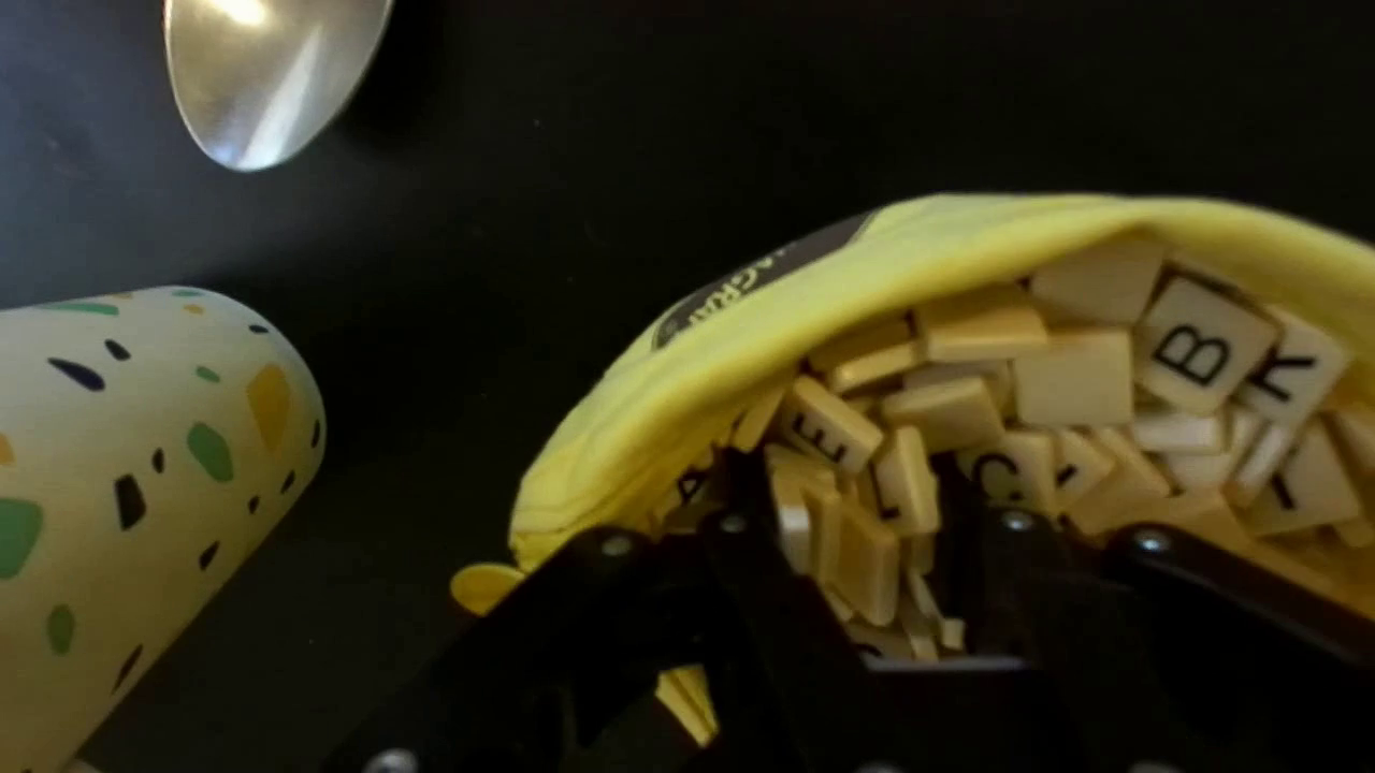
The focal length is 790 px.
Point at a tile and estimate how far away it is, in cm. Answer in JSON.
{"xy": [1205, 339], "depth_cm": 12.6}
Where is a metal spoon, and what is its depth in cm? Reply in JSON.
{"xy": [270, 57], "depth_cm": 14.2}
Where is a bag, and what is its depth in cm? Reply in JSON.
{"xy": [938, 245], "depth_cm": 12.0}
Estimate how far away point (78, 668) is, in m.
0.113
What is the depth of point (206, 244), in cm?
17.8
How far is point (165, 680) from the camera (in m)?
0.226
